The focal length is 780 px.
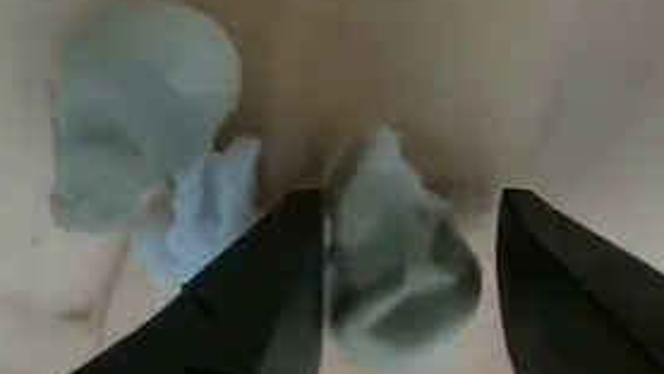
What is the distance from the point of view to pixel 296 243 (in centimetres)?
8.8

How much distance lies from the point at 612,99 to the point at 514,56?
0.050ft

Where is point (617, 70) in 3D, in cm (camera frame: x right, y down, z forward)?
(3.8, -1.6, 10.3)

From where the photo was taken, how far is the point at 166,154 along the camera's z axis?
0.331 ft

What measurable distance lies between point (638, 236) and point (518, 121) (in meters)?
0.027

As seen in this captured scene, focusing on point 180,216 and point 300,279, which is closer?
point 300,279

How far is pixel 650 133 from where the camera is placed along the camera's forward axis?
0.107 meters

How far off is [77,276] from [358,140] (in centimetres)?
5.0

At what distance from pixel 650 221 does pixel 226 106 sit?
0.064 metres

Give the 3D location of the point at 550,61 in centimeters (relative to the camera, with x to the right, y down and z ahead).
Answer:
(2.9, -1.7, 10.3)

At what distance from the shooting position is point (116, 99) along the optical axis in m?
0.098

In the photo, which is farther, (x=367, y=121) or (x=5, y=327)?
(x=5, y=327)

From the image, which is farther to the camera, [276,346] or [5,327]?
[5,327]

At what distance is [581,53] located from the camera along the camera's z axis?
102mm

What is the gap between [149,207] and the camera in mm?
106

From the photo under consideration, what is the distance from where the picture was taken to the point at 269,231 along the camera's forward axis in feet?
0.302

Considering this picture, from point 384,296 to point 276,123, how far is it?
2.8 centimetres

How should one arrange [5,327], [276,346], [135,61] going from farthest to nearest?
1. [5,327]
2. [135,61]
3. [276,346]

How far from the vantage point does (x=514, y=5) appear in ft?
0.325

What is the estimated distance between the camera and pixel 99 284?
0.125 meters

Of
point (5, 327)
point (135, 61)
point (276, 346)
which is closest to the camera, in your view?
point (276, 346)

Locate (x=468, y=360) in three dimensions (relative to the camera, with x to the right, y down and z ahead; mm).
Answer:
(22, 28, 130)
